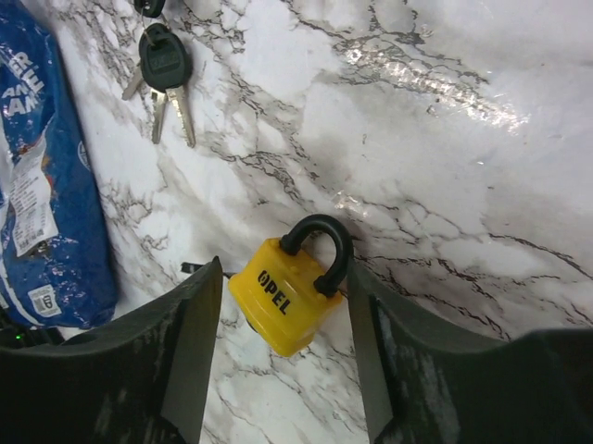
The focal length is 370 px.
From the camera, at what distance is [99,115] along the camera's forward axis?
0.912ft

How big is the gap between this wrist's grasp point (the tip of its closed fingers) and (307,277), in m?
0.021

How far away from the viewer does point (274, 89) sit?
7.13 inches

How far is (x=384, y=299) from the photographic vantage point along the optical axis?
103 mm

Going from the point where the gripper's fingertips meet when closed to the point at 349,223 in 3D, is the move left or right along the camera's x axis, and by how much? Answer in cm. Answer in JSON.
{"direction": "right", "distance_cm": 3.0}

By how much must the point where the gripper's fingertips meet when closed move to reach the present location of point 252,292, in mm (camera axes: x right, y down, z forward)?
(-16, 13, 22)

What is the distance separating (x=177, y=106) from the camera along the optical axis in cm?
21.6

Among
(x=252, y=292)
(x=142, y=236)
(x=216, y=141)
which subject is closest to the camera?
(x=252, y=292)

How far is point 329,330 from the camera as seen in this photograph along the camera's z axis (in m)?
0.185

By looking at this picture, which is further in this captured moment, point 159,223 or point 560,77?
point 159,223

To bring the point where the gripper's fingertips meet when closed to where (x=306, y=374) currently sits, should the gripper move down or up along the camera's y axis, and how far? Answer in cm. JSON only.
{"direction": "down", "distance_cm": 6.3}

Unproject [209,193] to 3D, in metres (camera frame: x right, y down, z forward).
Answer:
(-0.054, -0.018, 0.220)

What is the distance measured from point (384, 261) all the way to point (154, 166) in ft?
0.560

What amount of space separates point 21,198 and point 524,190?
1.131ft

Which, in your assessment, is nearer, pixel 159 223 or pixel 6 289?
pixel 159 223

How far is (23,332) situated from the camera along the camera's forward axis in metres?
0.429

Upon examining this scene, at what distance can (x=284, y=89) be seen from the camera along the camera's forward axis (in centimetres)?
17.8

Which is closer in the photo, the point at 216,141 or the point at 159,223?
the point at 216,141

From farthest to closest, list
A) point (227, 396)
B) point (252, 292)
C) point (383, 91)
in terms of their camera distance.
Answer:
1. point (227, 396)
2. point (252, 292)
3. point (383, 91)

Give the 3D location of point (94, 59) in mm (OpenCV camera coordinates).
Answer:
(-154, -123, 270)

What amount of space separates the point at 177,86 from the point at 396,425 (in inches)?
7.99

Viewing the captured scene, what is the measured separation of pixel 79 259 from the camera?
10.67 inches

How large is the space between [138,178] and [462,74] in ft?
0.717

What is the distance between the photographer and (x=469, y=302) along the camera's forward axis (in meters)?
0.144

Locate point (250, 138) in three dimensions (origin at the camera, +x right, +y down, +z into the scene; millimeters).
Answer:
(-26, -46, 195)

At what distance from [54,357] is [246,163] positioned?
15.9 centimetres
